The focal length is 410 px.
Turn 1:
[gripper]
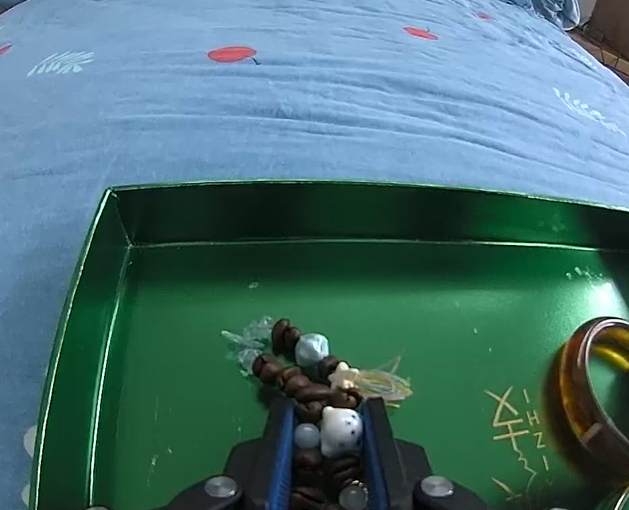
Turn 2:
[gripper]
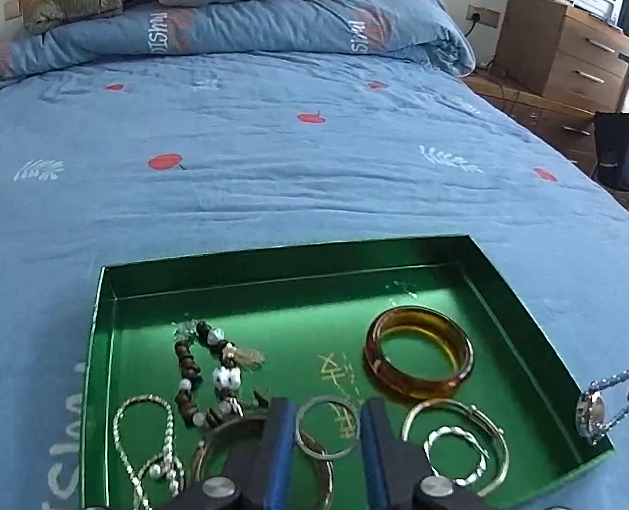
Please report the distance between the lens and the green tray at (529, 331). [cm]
26.9
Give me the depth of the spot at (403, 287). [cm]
32.7
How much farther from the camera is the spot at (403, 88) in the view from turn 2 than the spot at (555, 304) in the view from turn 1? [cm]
69.7
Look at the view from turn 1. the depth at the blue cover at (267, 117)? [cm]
25.1
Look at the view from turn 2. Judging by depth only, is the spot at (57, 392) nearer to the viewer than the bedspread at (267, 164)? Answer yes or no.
yes
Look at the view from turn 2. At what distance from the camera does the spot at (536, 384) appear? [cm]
25.6
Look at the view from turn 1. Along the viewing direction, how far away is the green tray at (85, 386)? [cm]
11.3
